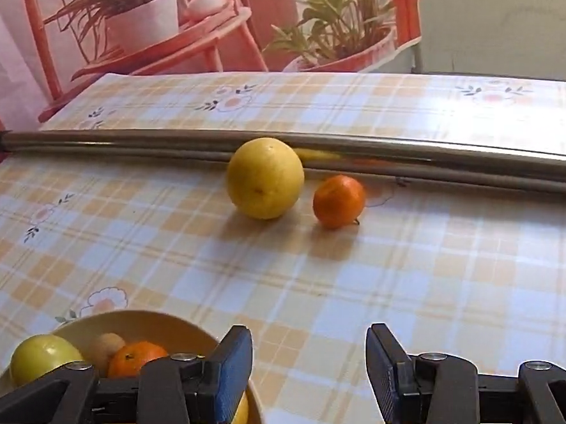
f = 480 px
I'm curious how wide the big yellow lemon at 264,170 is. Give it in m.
0.052

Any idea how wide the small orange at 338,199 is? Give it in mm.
34

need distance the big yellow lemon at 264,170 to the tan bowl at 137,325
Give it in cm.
12.8

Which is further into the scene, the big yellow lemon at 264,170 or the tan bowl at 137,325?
big yellow lemon

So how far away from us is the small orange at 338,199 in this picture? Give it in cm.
30.6

